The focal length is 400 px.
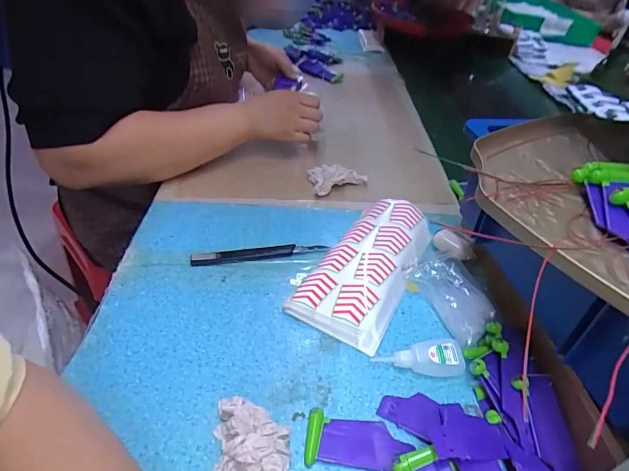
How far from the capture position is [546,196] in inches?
12.02

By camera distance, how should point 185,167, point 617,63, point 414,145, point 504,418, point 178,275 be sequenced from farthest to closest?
1. point 617,63
2. point 414,145
3. point 185,167
4. point 178,275
5. point 504,418

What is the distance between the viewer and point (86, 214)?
2.152 feet

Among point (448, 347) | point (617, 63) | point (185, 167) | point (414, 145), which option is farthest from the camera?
point (617, 63)

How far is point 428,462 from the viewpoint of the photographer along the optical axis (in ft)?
0.961

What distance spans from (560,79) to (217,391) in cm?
118.7

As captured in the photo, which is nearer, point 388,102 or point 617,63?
point 388,102

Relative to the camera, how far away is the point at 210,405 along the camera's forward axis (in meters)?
0.347

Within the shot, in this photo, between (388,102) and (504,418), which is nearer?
(504,418)

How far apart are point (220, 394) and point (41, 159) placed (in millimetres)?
361

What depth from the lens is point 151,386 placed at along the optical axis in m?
0.359

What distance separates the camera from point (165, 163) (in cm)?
57.3

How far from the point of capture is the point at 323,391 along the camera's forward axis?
362 millimetres

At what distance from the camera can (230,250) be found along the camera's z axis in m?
0.481

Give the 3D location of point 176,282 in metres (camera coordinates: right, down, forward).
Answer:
(-0.150, 0.052, 0.446)

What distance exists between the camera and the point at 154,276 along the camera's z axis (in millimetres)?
452

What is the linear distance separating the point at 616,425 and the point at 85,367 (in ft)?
1.415

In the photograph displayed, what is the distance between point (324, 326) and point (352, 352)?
0.123 feet

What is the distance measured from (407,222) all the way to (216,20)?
0.383 meters

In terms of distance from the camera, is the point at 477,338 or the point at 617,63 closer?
the point at 477,338

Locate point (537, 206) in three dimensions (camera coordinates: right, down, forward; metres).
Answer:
(0.173, -0.022, 0.297)

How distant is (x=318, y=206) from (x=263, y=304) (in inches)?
7.48

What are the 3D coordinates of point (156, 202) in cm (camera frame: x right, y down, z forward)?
(-21.0, -4.5, 54.8)
